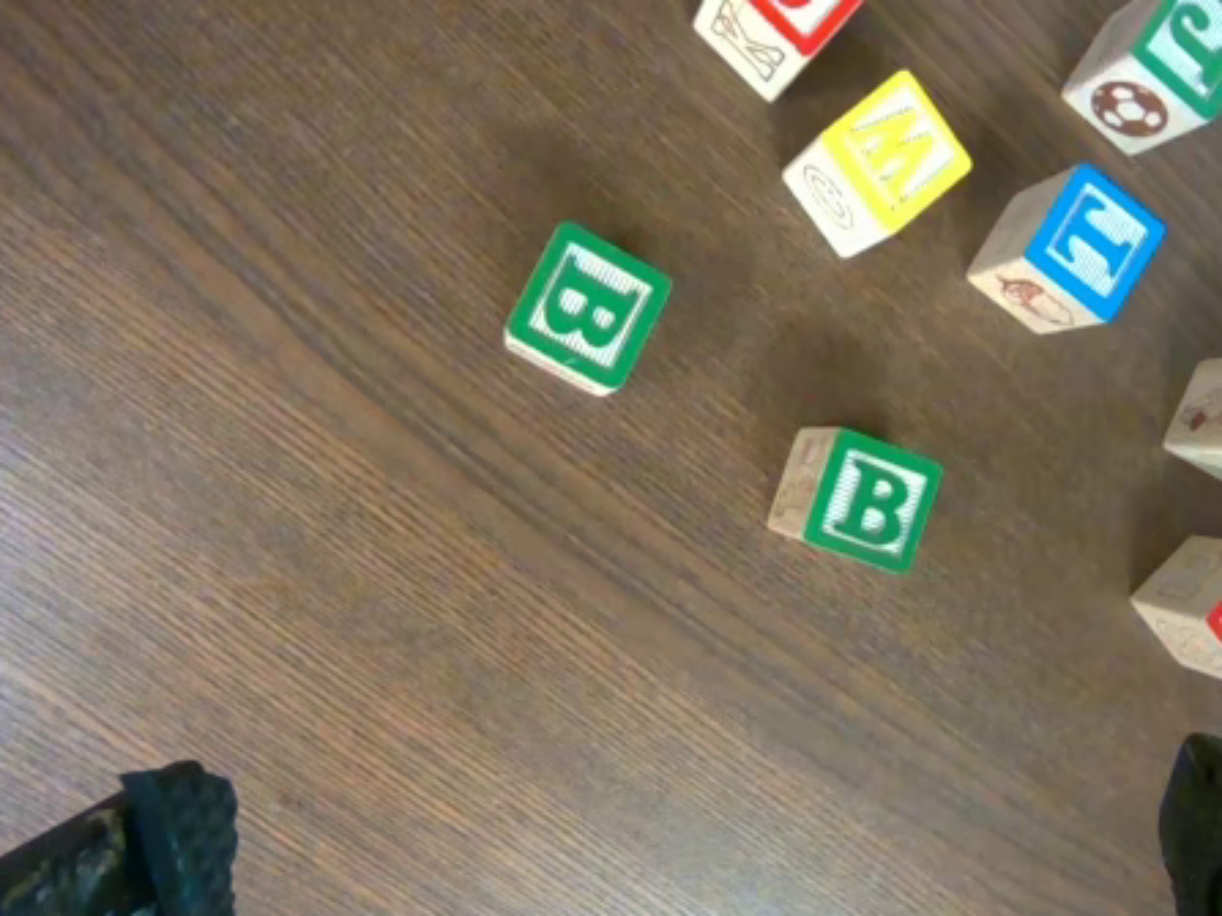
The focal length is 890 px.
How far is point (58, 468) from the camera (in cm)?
21.5
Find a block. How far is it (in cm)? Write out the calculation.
Pixel: (884, 162)
Opposite edges: (812, 215), (941, 119)
Size in the image = √((941 - 812)² + (215 - 119)²) = 161 px
Physical size ≈ 3.9 cm
Distance from the camera = focal length · physical size / size in the image = 890 · 3.9 / 161 = 21.6 cm
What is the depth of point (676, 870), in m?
0.249
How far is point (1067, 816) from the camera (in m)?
0.270
